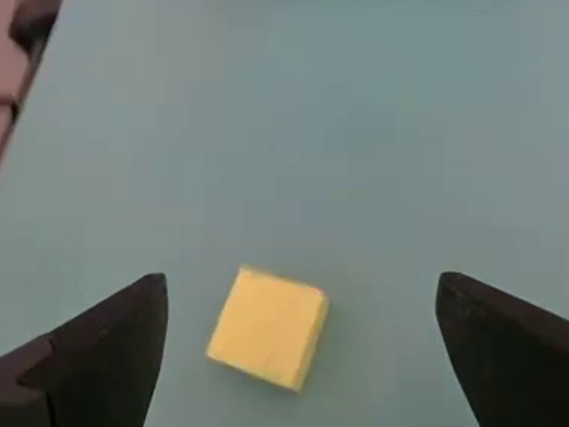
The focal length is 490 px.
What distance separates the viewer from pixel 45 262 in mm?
202

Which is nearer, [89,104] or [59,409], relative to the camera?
[59,409]

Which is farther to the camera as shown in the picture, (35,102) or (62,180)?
(35,102)

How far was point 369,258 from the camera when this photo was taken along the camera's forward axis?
17.2 centimetres

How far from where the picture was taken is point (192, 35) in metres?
0.244

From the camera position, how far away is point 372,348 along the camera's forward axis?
0.520 feet

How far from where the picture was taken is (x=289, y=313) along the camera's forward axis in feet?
0.506

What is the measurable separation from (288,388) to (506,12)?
0.569 ft

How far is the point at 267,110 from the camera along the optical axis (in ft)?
0.692

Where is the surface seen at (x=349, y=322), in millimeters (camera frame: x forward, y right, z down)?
(164, 21, 36)

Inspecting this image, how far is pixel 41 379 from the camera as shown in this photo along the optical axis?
0.059 metres

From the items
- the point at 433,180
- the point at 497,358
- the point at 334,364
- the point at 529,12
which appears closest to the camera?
the point at 497,358

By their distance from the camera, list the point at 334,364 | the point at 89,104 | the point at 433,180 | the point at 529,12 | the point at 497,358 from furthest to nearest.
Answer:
the point at 89,104 → the point at 529,12 → the point at 433,180 → the point at 334,364 → the point at 497,358

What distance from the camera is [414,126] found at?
19.1cm

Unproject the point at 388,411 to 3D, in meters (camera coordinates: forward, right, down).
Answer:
(0.150, 0.031, 0.060)

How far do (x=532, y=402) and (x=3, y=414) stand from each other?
0.074 m

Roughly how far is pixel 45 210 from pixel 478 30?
20.4 cm

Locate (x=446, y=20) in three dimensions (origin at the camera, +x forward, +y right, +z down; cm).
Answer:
(21.1, 6.9, -8.3)

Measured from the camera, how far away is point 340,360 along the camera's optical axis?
15.9cm

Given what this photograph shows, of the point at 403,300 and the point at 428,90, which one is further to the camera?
the point at 428,90
